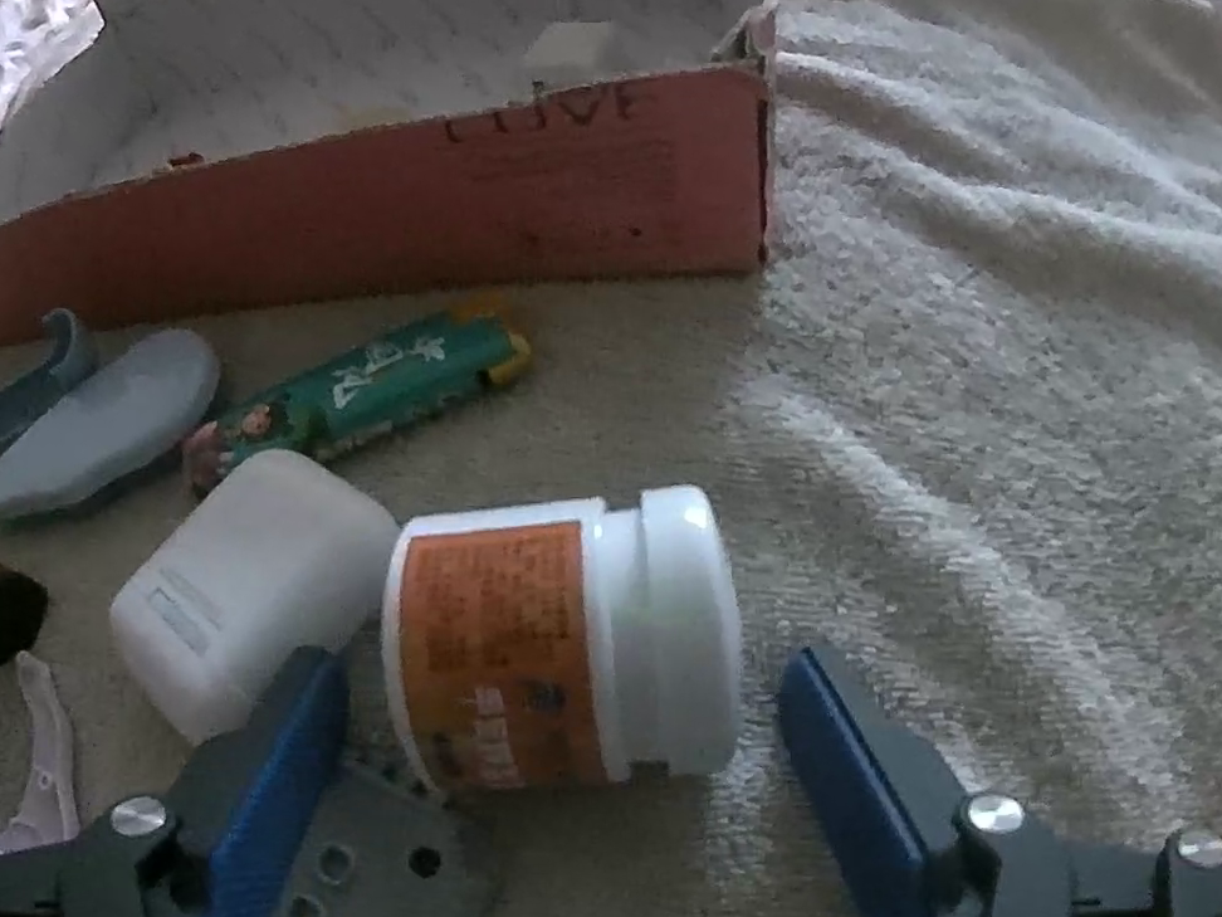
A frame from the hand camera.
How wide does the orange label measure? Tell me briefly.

Probably around 23 millimeters.

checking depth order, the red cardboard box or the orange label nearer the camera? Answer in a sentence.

The orange label is nearer.

